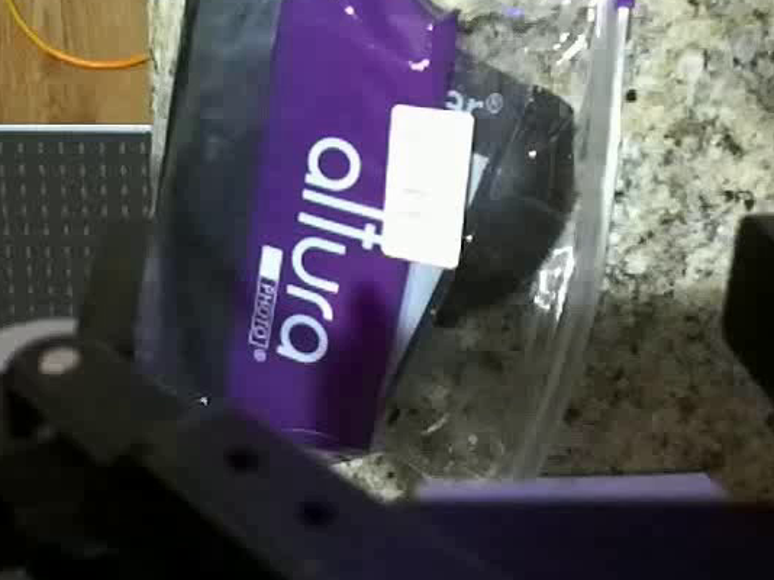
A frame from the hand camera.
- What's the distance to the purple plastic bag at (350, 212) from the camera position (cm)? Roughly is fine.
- 35 centimetres or so.
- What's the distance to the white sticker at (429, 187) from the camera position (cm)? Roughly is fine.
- 34 centimetres or so.
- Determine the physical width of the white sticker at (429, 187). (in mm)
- 26 millimetres, roughly.
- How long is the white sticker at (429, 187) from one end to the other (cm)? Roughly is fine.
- It's about 5 centimetres long.
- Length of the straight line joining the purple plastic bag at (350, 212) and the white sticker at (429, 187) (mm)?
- 28 millimetres or so.
